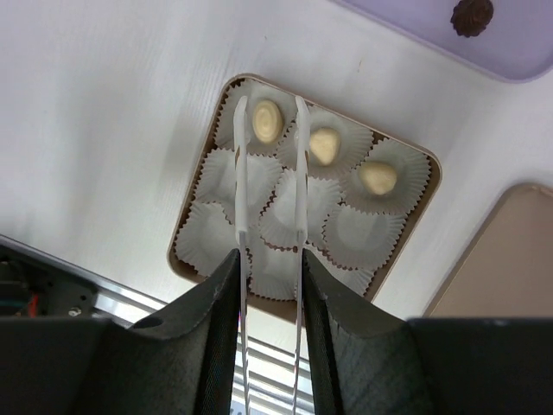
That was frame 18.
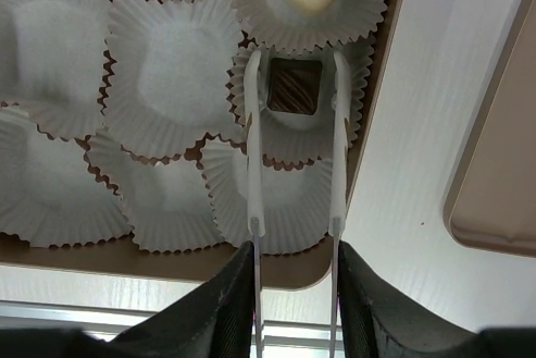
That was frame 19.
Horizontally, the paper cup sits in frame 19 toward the left.
